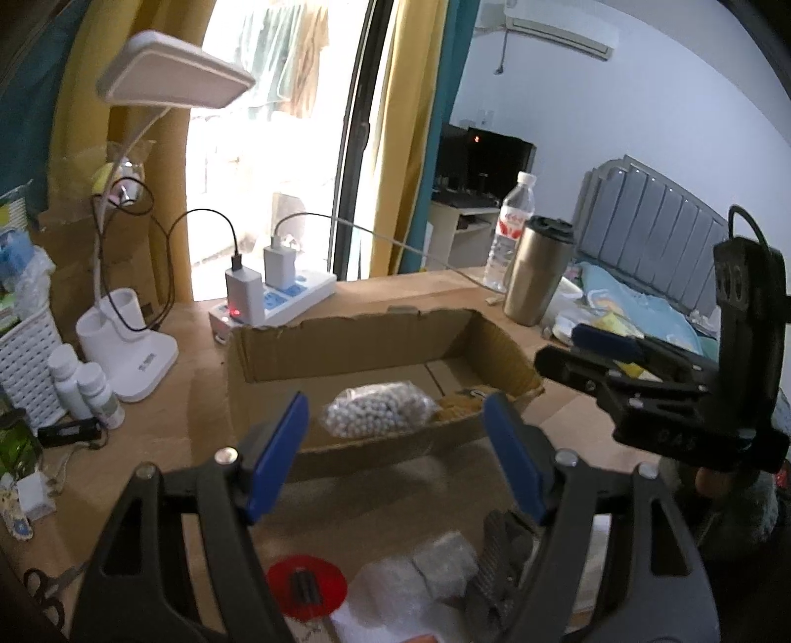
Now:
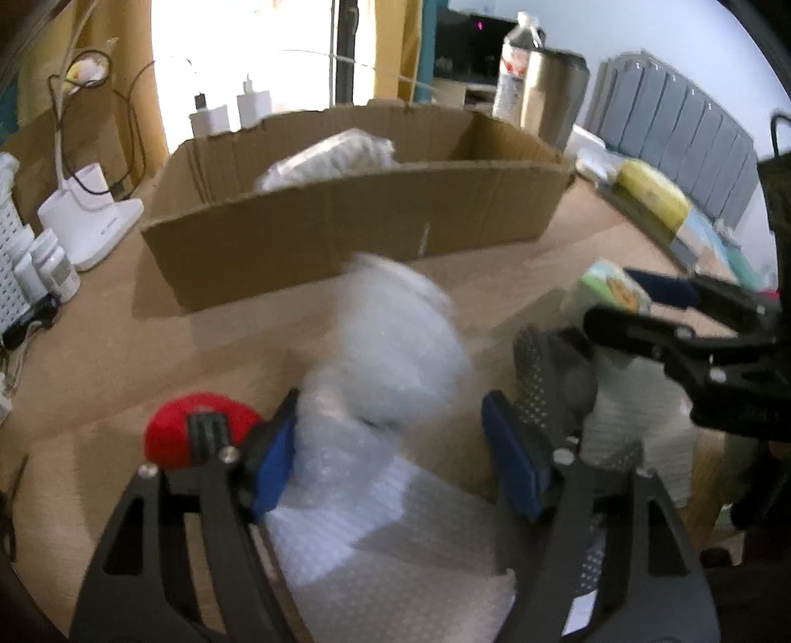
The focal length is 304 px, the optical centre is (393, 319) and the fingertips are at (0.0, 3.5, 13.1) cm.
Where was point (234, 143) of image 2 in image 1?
[276, 339]
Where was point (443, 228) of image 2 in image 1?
[442, 441]
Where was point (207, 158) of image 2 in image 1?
[252, 346]
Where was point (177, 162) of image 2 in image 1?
[232, 356]
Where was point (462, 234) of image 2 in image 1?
[455, 441]
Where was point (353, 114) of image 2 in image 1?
[377, 323]
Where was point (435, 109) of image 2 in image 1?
[442, 311]
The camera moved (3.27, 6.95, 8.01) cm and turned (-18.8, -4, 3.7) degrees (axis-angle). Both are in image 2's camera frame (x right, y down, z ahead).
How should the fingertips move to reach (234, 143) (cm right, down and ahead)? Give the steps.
In image 1: (276, 339)
Lens distortion: too large to triangulate
Depth ≈ 17.6 cm
Right of the camera ≈ -11.9 cm
Down from the camera ≈ -13.2 cm
Offset = (right, down, depth) − fingertips = (-11.9, -13.2, 17.6) − (0.0, 3.5, 13.1) = (-11.9, -16.7, 4.5) cm
Would the fingertips close on that exact spot? no
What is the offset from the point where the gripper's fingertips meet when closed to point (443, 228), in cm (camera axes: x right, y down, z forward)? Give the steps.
In image 1: (442, 441)
Lens distortion: too large to triangulate
Depth ≈ 16.7 cm
Right of the camera ≈ 2.9 cm
Down from the camera ≈ -5.2 cm
Offset = (right, down, depth) − fingertips = (2.9, -5.2, 16.7) − (0.0, 3.5, 13.1) = (2.9, -8.7, 3.6) cm
Would the fingertips close on that exact spot? no
